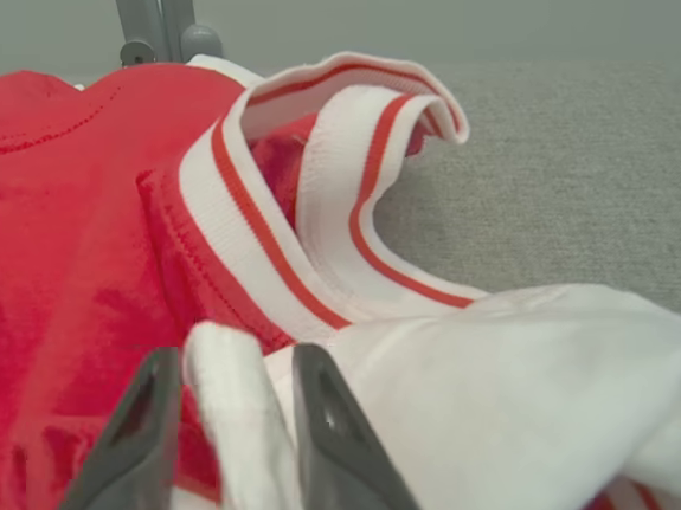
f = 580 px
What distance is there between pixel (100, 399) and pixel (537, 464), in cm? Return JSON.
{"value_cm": 8.3}
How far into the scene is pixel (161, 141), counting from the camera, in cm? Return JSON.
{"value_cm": 17.7}
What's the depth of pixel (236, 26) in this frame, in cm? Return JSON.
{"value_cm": 58.1}
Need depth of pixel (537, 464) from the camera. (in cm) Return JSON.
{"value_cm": 9.3}
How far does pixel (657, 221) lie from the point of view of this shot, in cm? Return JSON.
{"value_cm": 21.8}
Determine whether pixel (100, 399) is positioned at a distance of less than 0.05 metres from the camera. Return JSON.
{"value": false}
